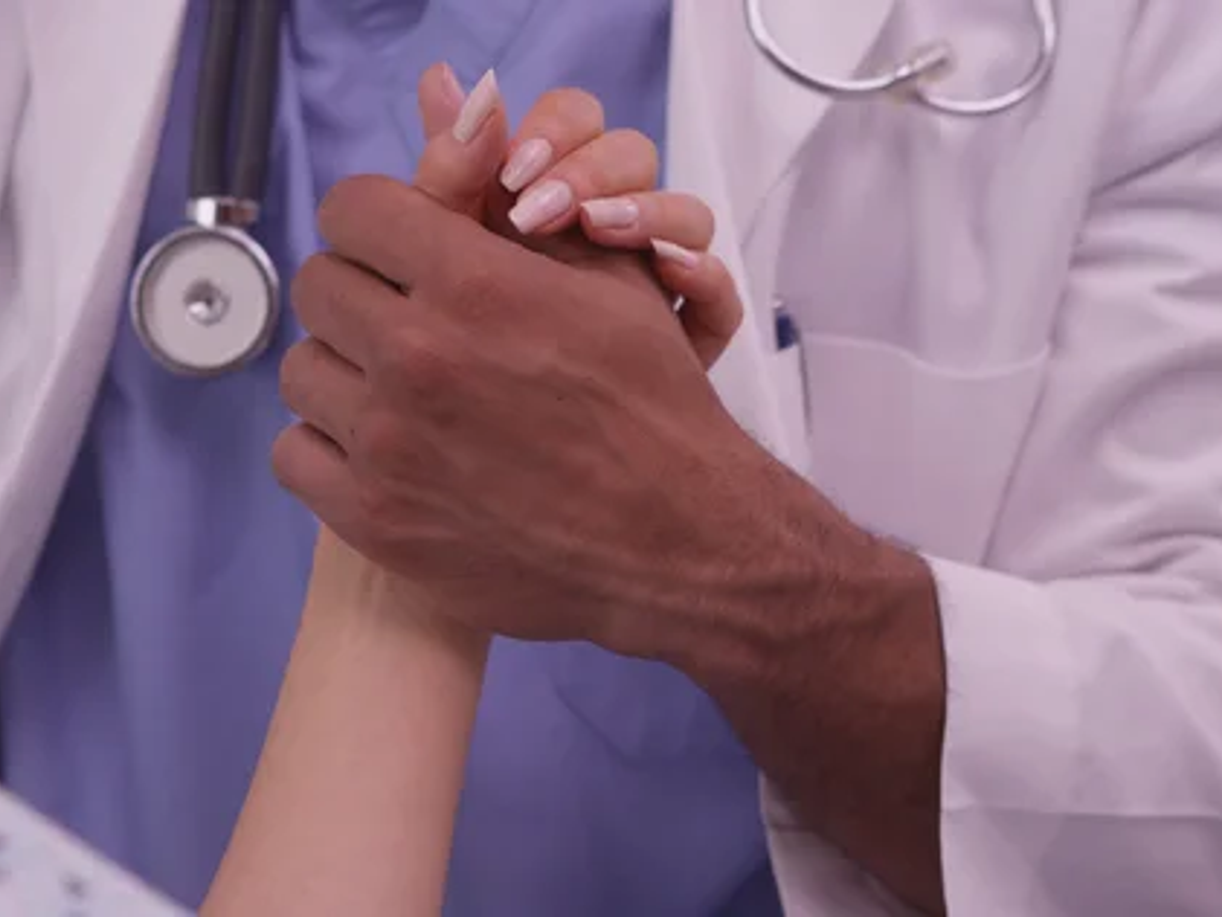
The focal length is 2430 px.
The spot at pixel (994,378) is how far from the stethoscope chest piece at (204,300) (cm)?
=> 23.5 centimeters
Could you estimate how far the spot at pixel (817,221) is from the camera (cm)?
=> 73.7 centimeters
The stethoscope chest piece at (204,300) is how far from the camera (cm)?
=> 72.0 centimeters
the camera and the spot at pixel (111,88) less than 180 centimeters apart? Return a boolean.
=> true
